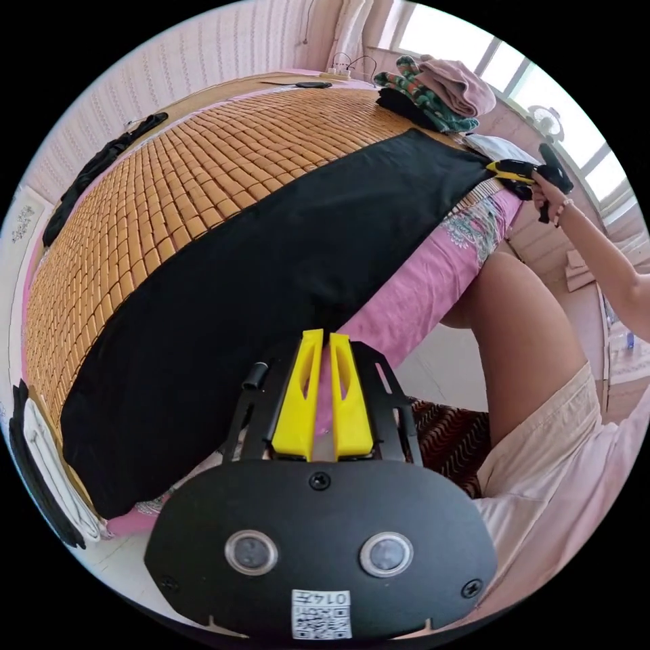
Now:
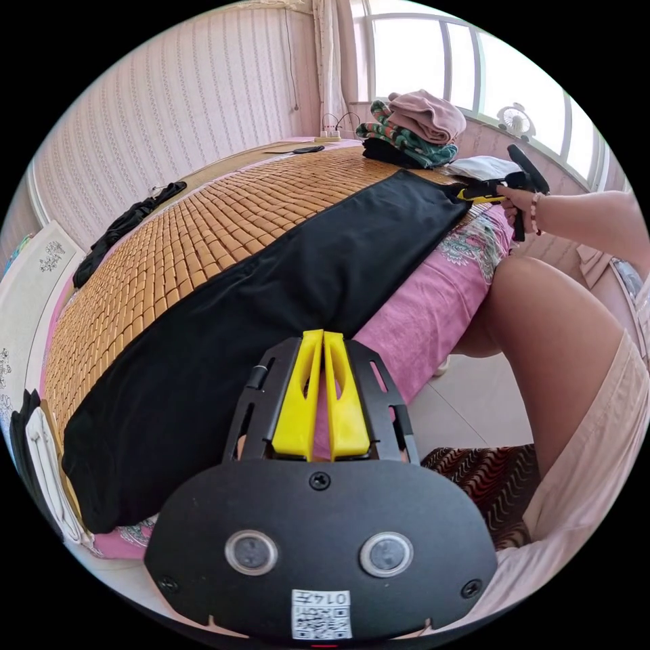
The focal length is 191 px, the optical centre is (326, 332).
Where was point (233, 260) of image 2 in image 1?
[236, 206]
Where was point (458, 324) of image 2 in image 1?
[448, 301]
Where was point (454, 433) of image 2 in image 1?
[418, 382]
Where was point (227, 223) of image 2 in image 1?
[222, 160]
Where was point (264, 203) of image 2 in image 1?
[265, 140]
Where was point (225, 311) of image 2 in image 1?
[236, 268]
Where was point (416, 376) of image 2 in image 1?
[410, 342]
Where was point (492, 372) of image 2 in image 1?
[460, 336]
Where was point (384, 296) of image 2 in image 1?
[392, 268]
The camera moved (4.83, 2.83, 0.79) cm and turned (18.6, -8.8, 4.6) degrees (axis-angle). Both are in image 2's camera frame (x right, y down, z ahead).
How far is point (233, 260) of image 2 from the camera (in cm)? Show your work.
Same point in image 1: (236, 206)
Lens distortion: too large to triangulate
Estimated depth: about 27.2 cm
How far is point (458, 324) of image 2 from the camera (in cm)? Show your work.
Same point in image 1: (448, 301)
Lens distortion: too large to triangulate
Estimated depth: about 22.7 cm
